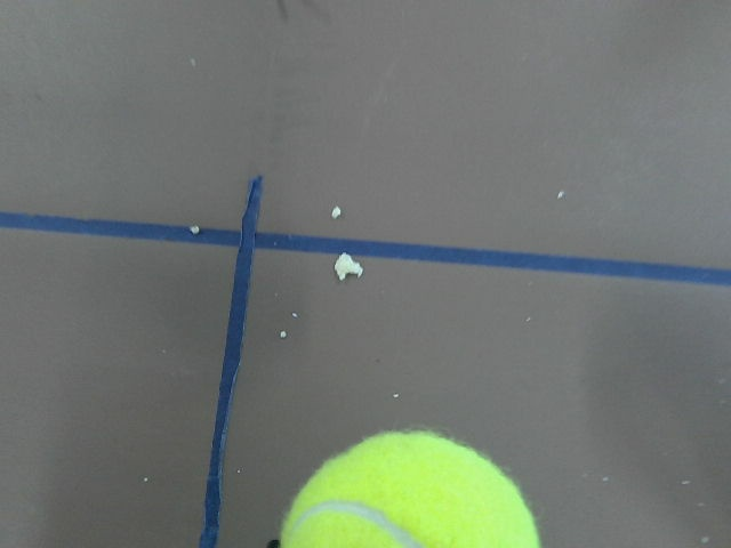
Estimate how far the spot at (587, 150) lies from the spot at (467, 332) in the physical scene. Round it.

14 cm

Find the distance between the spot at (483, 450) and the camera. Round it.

30 cm

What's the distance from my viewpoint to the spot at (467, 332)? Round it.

31 cm

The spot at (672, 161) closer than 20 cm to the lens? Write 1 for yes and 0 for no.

0

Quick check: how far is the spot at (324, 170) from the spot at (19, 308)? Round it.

20 cm

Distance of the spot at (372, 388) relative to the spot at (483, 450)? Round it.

7 cm

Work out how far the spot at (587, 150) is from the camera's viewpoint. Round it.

33 cm

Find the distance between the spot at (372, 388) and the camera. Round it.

31 cm

